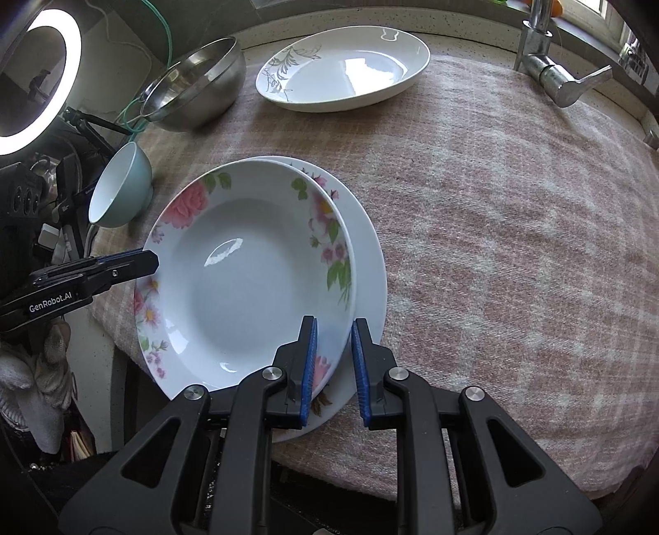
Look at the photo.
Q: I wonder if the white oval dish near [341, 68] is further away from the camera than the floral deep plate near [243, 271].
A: Yes
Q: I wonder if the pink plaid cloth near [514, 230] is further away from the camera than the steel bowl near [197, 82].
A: No
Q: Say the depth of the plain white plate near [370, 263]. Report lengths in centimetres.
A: Roughly 13.5 centimetres from the viewpoint.
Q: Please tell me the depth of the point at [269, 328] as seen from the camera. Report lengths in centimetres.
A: Approximately 15.5 centimetres.
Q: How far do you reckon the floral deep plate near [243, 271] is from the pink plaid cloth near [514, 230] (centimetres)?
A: Somewhere around 19.3 centimetres.
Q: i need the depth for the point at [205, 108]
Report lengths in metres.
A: The depth is 0.211 metres.
